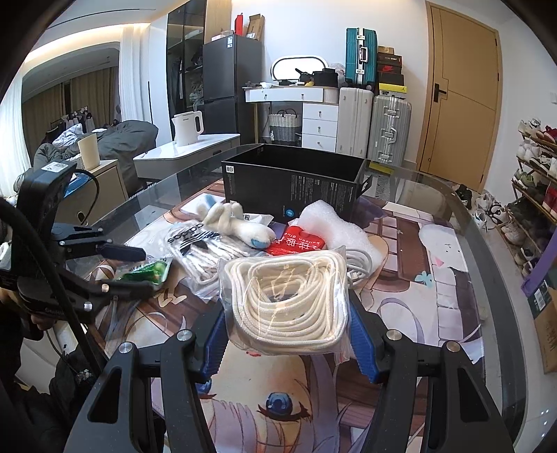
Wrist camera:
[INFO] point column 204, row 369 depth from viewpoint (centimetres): 6
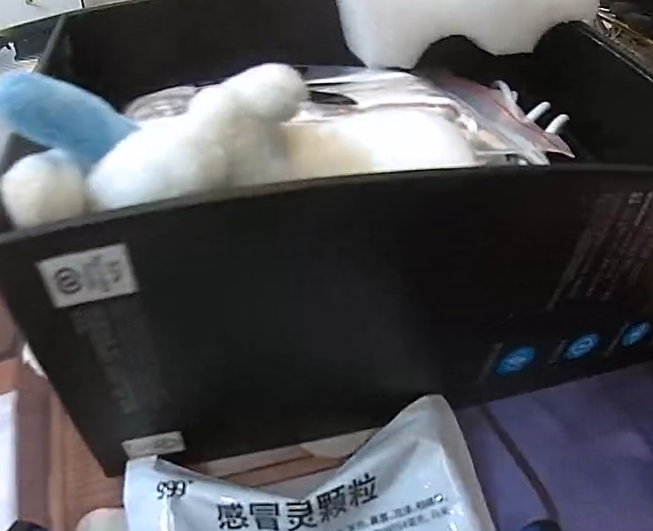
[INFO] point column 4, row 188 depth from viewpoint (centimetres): 7
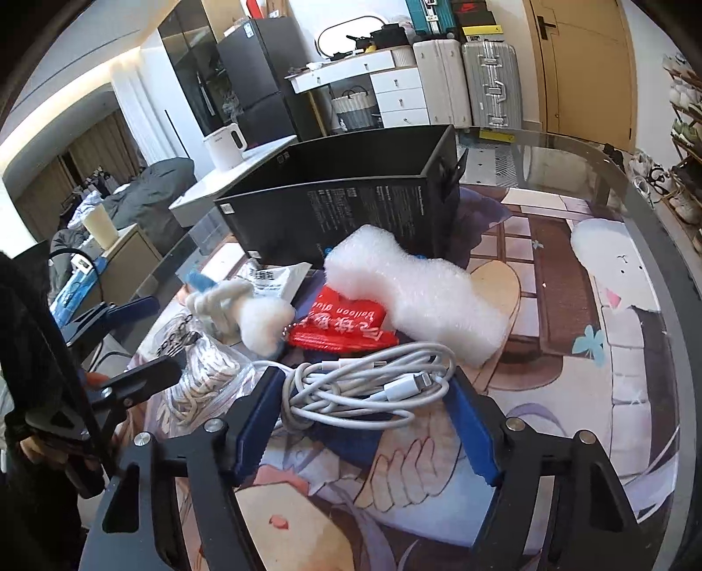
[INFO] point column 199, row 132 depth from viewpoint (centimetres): 215
